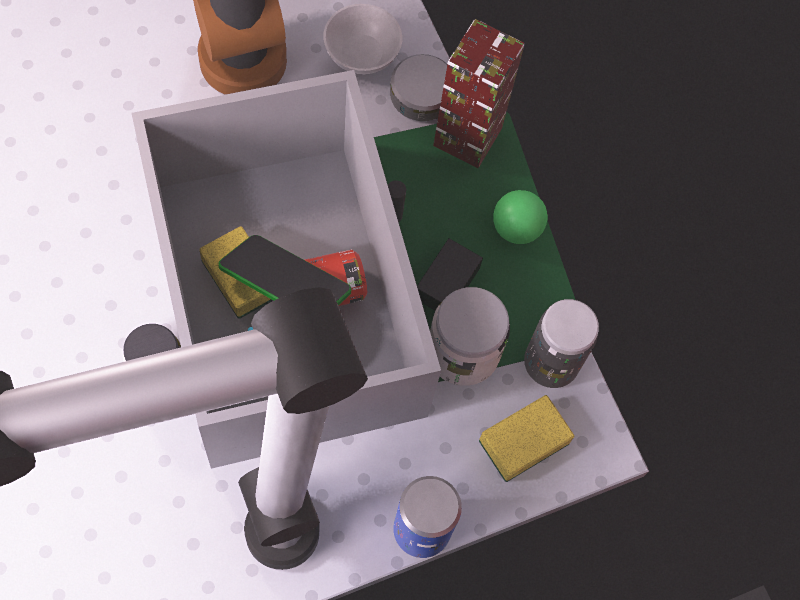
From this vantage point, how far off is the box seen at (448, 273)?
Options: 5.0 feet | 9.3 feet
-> 5.0 feet
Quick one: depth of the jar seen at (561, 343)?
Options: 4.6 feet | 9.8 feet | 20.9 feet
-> 4.6 feet
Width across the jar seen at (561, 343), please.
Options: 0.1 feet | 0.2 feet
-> 0.2 feet
